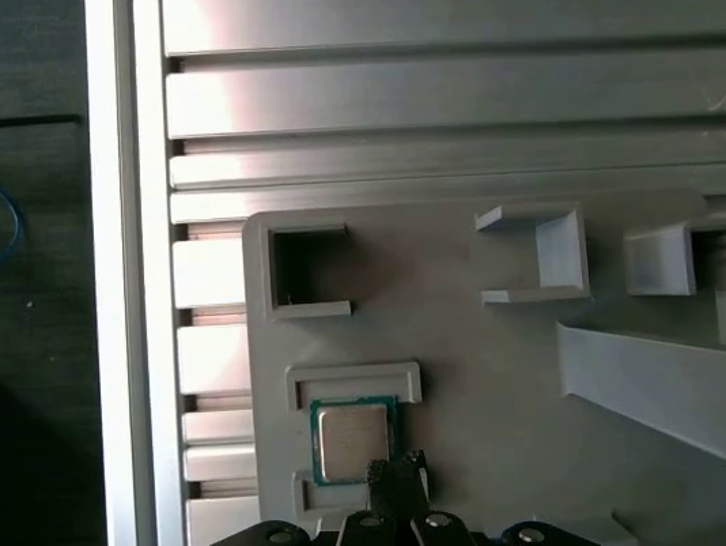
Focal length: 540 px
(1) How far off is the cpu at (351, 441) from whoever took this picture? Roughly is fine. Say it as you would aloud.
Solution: two hundred thirty millimetres
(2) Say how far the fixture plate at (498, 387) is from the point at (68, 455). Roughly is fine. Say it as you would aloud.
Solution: one thousand ninety-nine millimetres
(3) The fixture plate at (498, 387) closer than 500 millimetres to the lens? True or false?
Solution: true
